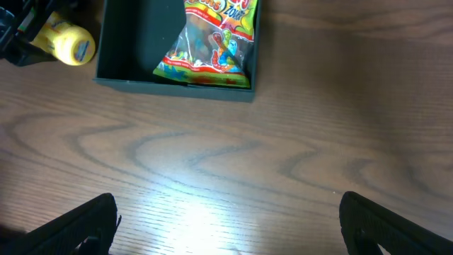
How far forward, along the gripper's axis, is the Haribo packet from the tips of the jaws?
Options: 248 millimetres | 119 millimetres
248 millimetres
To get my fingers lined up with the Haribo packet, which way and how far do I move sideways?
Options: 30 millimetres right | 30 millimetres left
30 millimetres left
